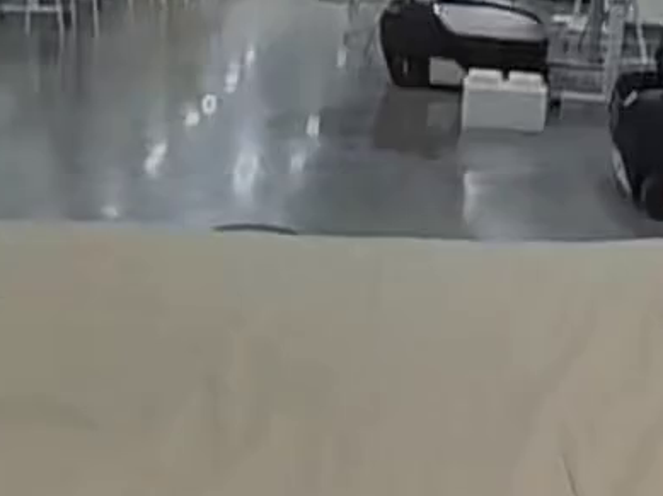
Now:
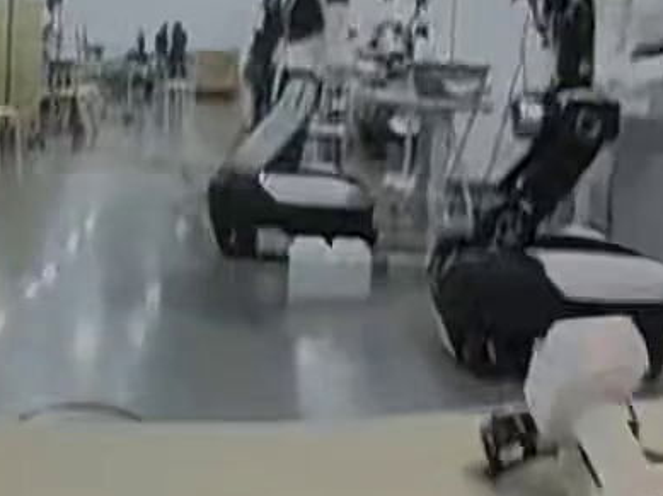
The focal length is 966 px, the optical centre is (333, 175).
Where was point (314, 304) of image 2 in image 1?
[487, 137]
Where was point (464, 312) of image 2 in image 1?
[644, 151]
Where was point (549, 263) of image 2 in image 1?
out of view
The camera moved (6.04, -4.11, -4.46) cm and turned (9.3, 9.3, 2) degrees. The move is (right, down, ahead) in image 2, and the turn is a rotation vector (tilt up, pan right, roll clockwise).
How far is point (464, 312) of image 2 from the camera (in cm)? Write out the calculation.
Match in image 1: (644, 151)
Lens distortion: too large to triangulate
Estimated depth ≈ 269.9 cm
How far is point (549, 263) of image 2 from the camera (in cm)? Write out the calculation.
Match in image 1: out of view, so can't triangulate
Estimated depth ≈ 266.8 cm
